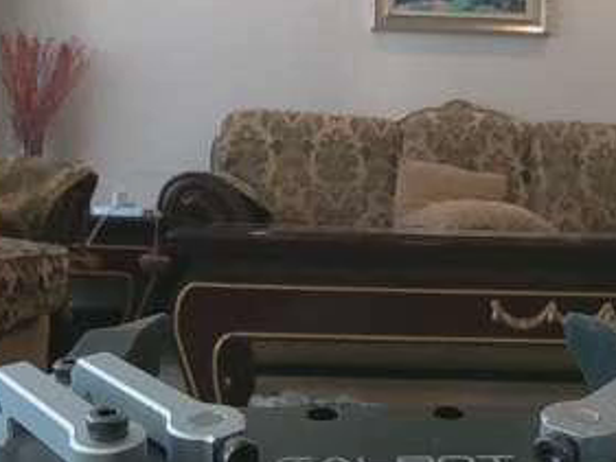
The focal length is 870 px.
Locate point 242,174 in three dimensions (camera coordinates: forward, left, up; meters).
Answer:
(3.461, 0.262, 0.233)

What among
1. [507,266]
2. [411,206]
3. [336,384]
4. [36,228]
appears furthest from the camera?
[411,206]

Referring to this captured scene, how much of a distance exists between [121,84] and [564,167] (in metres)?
1.94

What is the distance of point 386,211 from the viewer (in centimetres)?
347.3

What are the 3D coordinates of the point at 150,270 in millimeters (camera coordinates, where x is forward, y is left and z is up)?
(2905, 522, -124)

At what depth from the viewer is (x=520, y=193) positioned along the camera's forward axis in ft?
11.55

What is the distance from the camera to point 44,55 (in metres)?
3.75

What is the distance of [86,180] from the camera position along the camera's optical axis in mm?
2420

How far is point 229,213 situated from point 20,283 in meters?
1.04

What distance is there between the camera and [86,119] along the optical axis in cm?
381.4

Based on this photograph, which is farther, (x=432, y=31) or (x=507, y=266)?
(x=432, y=31)

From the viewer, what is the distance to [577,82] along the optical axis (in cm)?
382.4

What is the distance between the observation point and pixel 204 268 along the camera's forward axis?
168.3 centimetres

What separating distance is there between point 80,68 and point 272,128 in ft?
3.16

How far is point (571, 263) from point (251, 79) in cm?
239.1

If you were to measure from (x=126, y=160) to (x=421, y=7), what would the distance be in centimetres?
148.9

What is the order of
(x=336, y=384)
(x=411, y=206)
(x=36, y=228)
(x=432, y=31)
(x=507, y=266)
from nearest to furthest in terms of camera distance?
(x=507, y=266)
(x=36, y=228)
(x=336, y=384)
(x=411, y=206)
(x=432, y=31)

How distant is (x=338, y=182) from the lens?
349.2 cm

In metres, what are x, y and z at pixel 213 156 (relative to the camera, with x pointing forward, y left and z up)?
(3.560, 0.387, 0.312)

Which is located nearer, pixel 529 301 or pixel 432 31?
pixel 529 301

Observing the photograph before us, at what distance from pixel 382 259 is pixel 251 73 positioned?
2309mm

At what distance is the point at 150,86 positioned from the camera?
3816 mm
